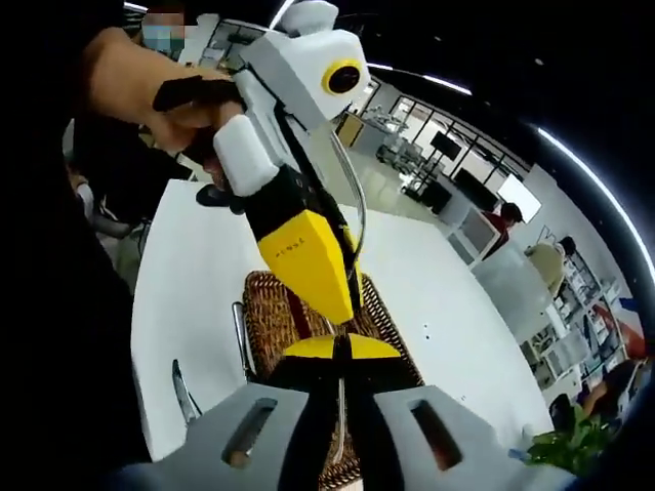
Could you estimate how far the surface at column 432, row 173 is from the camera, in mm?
4457mm
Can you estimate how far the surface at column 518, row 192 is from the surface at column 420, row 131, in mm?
4015mm
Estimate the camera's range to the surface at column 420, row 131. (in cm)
506.4cm
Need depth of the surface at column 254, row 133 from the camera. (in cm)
7.9cm
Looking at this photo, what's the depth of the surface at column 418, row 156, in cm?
509.8cm
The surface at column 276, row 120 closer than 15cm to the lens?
yes
